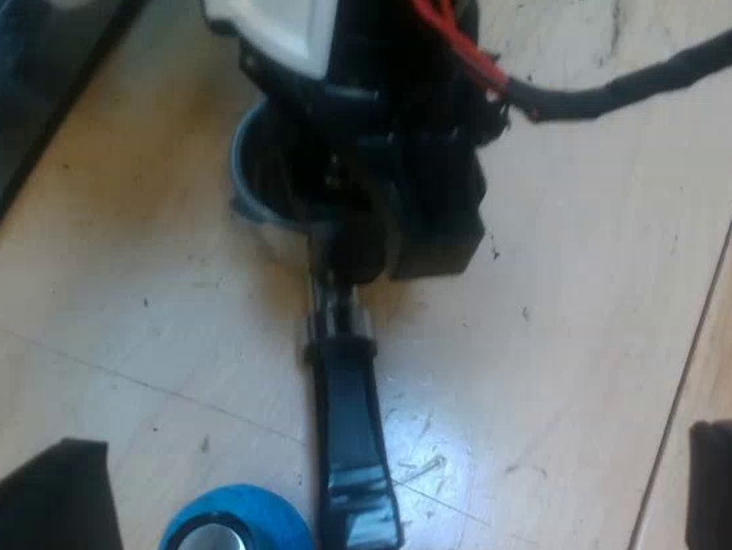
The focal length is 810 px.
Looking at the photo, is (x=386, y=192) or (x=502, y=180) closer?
(x=386, y=192)

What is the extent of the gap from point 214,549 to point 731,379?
0.20 metres

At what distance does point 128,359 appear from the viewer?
287 mm

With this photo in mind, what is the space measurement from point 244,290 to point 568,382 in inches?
4.88

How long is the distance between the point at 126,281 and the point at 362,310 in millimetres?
87

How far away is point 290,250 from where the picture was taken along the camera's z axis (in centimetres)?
29.9

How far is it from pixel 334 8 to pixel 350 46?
10mm

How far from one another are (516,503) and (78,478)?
20.3 cm

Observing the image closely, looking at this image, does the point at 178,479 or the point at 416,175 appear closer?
the point at 416,175

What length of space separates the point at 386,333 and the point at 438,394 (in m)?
0.03

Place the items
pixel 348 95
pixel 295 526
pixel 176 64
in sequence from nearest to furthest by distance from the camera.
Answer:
pixel 348 95 < pixel 295 526 < pixel 176 64

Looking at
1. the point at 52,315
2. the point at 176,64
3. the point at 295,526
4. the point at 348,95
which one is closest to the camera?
the point at 348,95

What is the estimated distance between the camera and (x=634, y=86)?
1.112 feet

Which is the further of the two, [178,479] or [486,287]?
[486,287]

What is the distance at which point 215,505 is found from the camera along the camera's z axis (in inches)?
10.07

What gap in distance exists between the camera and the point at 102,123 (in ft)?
1.04

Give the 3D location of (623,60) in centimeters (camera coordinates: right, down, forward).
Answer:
(10.8, -9.0, 34.4)

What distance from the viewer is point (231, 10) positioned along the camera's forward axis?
194 mm

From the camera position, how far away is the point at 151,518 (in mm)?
270

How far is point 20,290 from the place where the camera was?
29.3 cm

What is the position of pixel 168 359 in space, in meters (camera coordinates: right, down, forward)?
(-0.070, 0.030, 0.288)

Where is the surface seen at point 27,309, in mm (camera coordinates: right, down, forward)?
(-120, 12, 291)

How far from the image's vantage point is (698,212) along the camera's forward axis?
32.2cm
